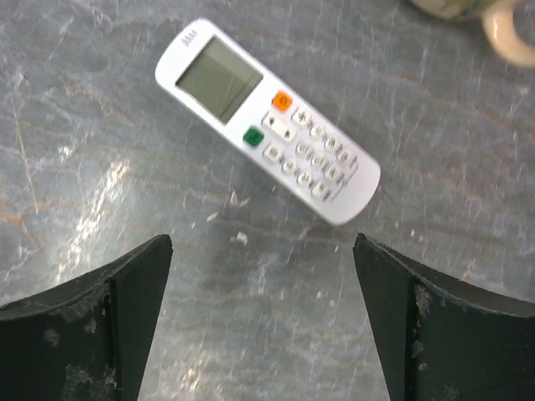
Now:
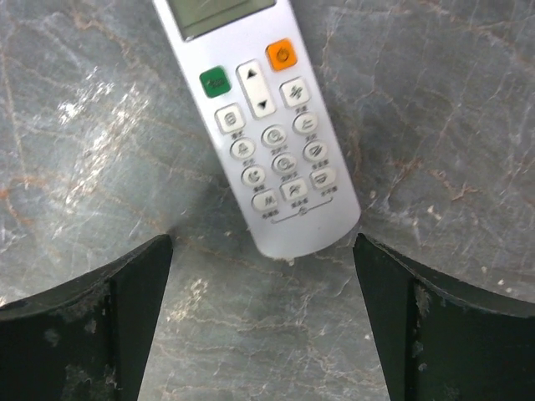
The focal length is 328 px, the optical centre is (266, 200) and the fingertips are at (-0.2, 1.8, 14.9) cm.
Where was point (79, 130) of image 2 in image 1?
[74, 164]
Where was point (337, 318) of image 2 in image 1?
[291, 282]
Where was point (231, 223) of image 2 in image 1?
[194, 216]
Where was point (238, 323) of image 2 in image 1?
[213, 298]
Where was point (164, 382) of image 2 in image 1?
[159, 360]
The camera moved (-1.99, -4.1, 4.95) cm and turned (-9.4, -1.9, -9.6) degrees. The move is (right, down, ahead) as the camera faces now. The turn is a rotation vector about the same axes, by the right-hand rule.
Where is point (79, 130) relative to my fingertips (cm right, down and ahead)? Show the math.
In image 1: (74, 164)
Lens distortion: small
Without the rotation = (74, 164) rotated by (9.4, 1.9, 9.6) degrees = (94, 78)
Shift in y = 78 - 130 = -52 px
Pixels from centre = 78 - 200 = -122 px
Depth = (focal length * move down - pixels from centre * move ahead) / shift = (328 * (-4.1) - (-122) * 4.95) / (-52) = (-1344.8 - (-603.9)) / (-52) = -740.9 / (-52) = 14.2 cm
Right of the camera = (x - centre x) * depth / focal length = (79 - 266) * 14.2 / 328 = -8.1 cm
Down from the camera = (y - centre y) * depth / focal length = (130 - 200) * 14.2 / 328 = -3.0 cm
Offset = (right, down, depth) - fingertips = (-8.1, -3.0, 14.2) - (-0.2, 1.8, 14.9) = (-7.9, -4.8, -0.7) cm
If I closed now, would that point be between the fingertips? no
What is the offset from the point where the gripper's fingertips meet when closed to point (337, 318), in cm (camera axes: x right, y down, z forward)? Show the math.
In image 1: (291, 282)
Lens distortion: small
Without the rotation = (291, 282) rotated by (9.4, 1.9, 9.6) degrees = (292, 231)
Shift in y = 231 - 318 = -87 px
Pixels from centre = 231 - 200 = 31 px
Depth = (focal length * move down - pixels from centre * move ahead) / shift = (328 * (-4.1) - 31 * 4.95) / (-87) = (-1344.8 - 153.45) / (-87) = -1498.25 / (-87) = 17.2 cm
Right of the camera = (x - centre x) * depth / focal length = (337 - 266) * 17.2 / 328 = 3.7 cm
Down from the camera = (y - centre y) * depth / focal length = (318 - 200) * 17.2 / 328 = 6.2 cm
Offset = (right, down, depth) - fingertips = (3.7, 6.2, 17.2) - (-0.2, 1.8, 14.9) = (3.9, 4.4, 2.3) cm
If I closed now, would that point be between the fingertips? no
